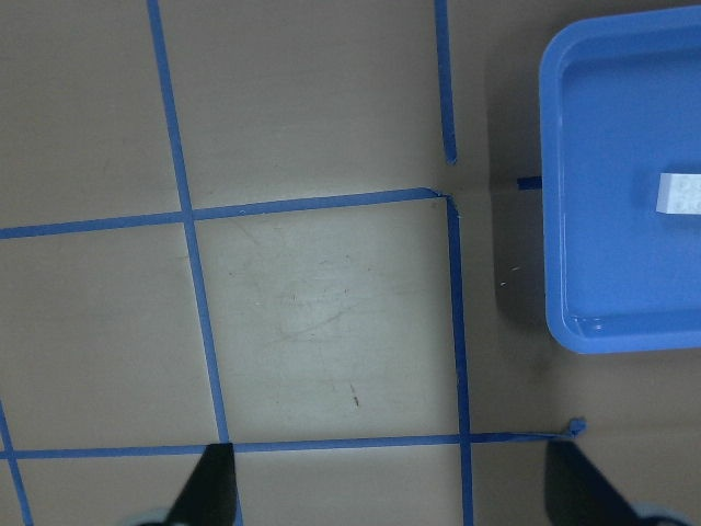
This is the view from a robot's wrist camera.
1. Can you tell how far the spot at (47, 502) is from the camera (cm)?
55.8 cm
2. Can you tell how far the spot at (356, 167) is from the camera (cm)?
44.7 cm
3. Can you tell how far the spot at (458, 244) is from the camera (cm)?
45.3 cm
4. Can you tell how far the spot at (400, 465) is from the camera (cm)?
50.7 cm
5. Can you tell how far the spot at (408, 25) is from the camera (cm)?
41.8 cm
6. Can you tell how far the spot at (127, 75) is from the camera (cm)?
44.7 cm
